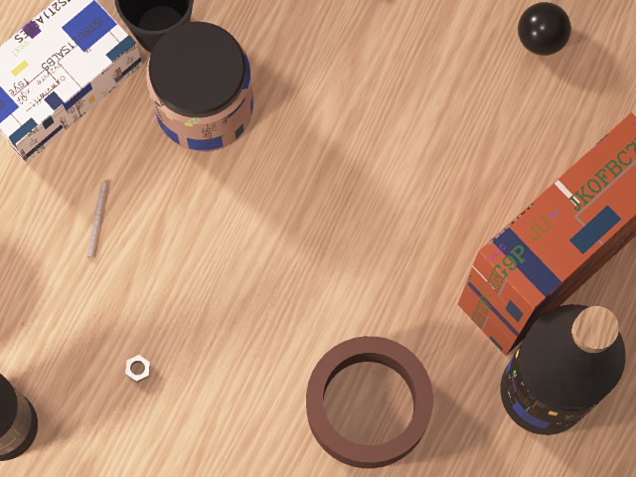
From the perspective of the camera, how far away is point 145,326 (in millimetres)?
1633

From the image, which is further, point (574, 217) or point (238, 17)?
point (238, 17)

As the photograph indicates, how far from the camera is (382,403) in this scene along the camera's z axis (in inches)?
63.73

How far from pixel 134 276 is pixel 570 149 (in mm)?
390

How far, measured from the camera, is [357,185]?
1.660m

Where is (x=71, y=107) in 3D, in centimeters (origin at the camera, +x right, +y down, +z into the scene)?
(-20.8, -11.0, 163.1)

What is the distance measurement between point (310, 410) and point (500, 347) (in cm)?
17.3

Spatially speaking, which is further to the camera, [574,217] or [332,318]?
[332,318]

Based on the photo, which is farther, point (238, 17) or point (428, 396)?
point (238, 17)

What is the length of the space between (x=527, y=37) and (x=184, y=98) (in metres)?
0.307

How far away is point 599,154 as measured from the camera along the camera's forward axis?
1444 mm

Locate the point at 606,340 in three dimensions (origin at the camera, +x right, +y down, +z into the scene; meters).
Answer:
(0.198, 0.070, 1.326)

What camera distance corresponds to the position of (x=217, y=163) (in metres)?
1.664

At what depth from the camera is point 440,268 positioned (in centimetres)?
164.4

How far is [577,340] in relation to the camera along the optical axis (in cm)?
133.1

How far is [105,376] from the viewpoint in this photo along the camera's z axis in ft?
5.326

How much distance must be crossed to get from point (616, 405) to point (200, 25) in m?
0.469

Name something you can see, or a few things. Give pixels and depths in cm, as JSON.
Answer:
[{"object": "bottle", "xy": [563, 368], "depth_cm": 139.9}, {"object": "cup", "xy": [153, 18], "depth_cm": 168.8}]
